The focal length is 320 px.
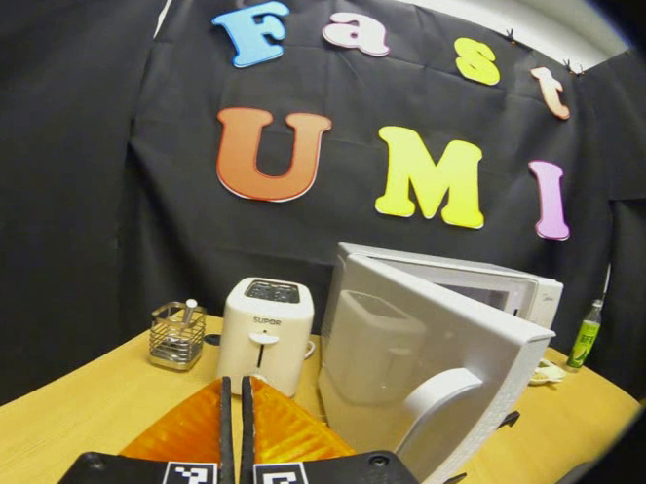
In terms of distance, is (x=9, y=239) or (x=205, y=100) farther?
(x=205, y=100)

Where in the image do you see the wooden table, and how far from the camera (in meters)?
(81, 419), 0.212 meters

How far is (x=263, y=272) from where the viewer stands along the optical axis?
0.800 meters

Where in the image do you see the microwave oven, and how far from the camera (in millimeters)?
(463, 282), 444 millimeters

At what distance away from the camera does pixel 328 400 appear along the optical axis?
362 millimetres

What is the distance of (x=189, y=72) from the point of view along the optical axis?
2.512 ft

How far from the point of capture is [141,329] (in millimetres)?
744

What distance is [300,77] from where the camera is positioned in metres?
0.833

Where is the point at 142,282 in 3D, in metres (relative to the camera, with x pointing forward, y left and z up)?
(0.745, 0.489, -0.130)

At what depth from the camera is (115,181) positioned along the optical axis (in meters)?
0.675

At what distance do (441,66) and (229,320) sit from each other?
109.2 cm

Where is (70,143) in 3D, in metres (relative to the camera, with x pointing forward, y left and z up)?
(0.532, 0.584, 0.284)

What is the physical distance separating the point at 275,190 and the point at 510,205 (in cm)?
72.0

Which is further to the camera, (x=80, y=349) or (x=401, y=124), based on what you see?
(x=401, y=124)

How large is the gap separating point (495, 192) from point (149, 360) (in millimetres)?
1009

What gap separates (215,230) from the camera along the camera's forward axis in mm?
777

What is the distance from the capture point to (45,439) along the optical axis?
15.1cm

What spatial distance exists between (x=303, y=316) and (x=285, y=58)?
0.885 meters

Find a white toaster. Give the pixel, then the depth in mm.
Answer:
[265,331], 367 mm

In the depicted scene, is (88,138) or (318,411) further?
(88,138)
